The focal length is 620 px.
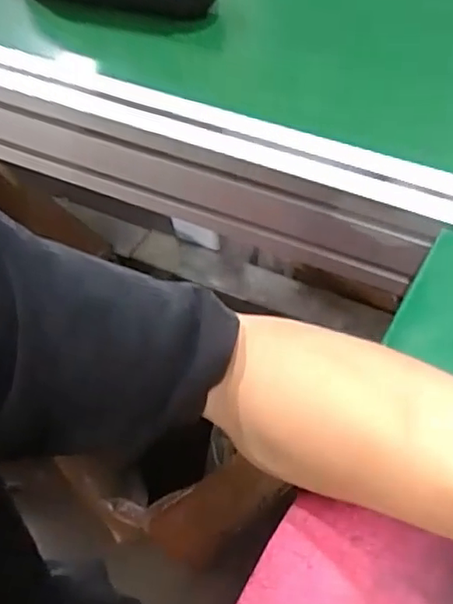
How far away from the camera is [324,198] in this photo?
0.423 meters

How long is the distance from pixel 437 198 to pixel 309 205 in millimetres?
87

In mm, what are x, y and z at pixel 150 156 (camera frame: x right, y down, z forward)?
(-53, -102, 491)

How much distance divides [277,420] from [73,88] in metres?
0.354

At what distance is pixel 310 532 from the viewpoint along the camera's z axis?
26.0cm

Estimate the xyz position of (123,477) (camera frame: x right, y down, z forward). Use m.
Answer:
(-0.173, 0.307, 1.042)

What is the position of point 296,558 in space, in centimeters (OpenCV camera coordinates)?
(3.1, 11.2, 25.1)

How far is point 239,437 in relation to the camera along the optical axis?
27.8cm

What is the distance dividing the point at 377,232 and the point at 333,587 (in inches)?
9.65

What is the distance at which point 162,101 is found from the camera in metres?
0.484

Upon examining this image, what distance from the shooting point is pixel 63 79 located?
523mm

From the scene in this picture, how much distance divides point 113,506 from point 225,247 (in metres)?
0.484

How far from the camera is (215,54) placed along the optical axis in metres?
0.545

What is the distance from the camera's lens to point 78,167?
546mm

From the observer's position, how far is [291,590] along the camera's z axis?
0.243 meters

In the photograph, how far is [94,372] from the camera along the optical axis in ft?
0.848
